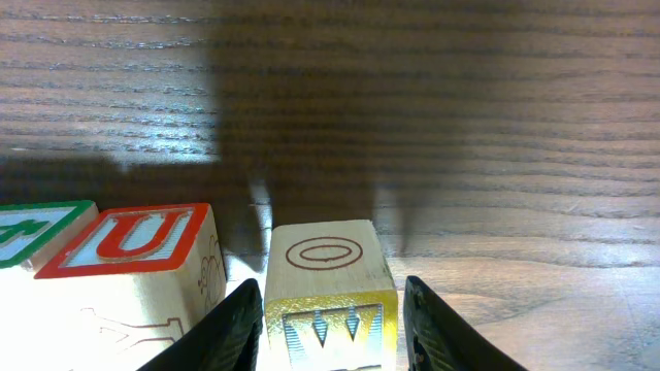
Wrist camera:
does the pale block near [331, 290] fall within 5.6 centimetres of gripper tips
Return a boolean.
true
